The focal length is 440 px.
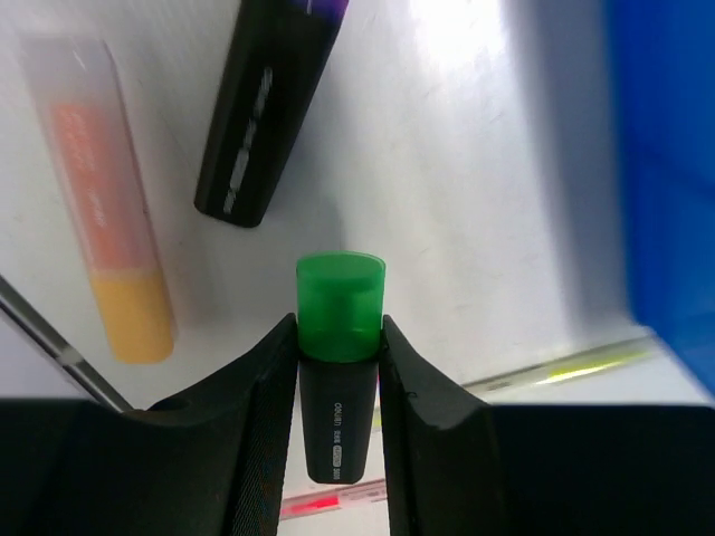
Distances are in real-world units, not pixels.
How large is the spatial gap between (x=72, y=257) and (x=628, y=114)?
204mm

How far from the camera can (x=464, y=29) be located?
0.131m

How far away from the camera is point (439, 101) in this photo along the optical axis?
0.466 ft

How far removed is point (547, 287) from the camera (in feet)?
0.607

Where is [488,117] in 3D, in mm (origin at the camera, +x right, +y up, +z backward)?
(44, 52, -146)

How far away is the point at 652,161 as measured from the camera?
5.17 inches

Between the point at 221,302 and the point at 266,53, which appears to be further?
the point at 221,302

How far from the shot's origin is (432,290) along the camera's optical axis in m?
0.183

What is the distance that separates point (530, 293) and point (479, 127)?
0.252 feet

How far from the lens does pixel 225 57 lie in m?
0.132

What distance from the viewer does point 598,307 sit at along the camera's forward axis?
192mm

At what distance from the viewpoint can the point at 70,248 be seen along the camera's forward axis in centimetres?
16.5

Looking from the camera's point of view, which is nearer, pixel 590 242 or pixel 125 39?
pixel 125 39

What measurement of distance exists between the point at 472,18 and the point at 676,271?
0.337 feet

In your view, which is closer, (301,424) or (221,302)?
(221,302)

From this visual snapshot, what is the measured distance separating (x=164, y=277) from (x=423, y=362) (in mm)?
118

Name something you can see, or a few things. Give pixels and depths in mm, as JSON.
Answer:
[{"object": "green-black highlighter", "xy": [339, 385], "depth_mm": 140}]

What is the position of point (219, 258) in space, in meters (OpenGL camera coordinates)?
(-0.054, 0.006, -0.170)
